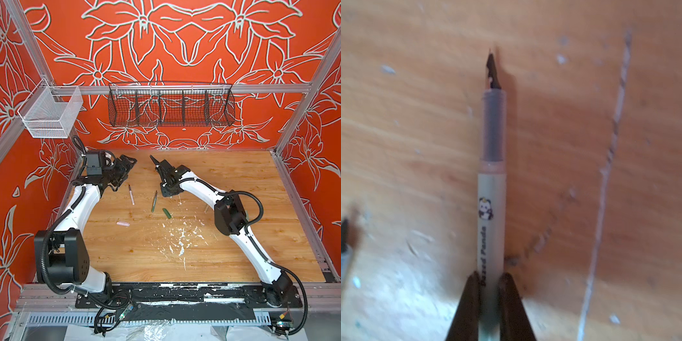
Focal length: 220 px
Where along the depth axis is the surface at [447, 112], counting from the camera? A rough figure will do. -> about 9 centimetres
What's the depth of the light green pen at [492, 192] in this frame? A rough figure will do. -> about 9 centimetres
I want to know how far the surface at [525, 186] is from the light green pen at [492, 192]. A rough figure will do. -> about 2 centimetres
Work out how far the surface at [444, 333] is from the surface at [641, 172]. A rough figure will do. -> about 11 centimetres
